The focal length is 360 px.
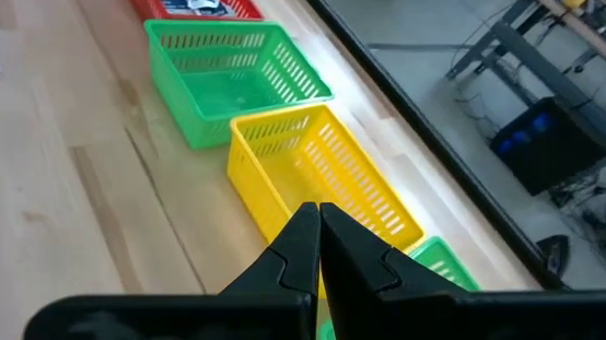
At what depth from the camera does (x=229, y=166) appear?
0.30 metres

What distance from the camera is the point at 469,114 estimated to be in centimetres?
277.5

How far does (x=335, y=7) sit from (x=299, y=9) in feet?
8.09

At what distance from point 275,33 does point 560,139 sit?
2.50 metres

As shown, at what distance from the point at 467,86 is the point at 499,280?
295.1 cm

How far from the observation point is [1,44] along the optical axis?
0.27 m

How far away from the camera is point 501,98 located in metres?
3.09

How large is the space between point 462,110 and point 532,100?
0.55 m

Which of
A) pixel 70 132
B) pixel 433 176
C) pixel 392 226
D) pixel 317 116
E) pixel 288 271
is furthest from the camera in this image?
pixel 433 176

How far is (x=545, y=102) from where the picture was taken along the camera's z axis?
2.29 metres

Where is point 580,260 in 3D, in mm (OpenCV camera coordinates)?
(1749, 573, 2289)

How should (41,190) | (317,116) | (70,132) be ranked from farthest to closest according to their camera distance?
(317,116) > (70,132) > (41,190)

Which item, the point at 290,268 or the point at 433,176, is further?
the point at 433,176

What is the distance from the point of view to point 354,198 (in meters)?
0.33

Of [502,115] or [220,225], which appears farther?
[502,115]

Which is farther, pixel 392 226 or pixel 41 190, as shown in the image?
pixel 392 226

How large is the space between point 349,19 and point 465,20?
196.3cm

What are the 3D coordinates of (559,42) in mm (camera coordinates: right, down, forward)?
(2494, -1244, 3457)

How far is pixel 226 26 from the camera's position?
33.9cm

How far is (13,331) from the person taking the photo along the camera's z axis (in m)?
0.18

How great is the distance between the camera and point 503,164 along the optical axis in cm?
254.7

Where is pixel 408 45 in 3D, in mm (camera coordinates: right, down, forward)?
(894, -1058, 3004)

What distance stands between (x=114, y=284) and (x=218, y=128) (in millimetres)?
130
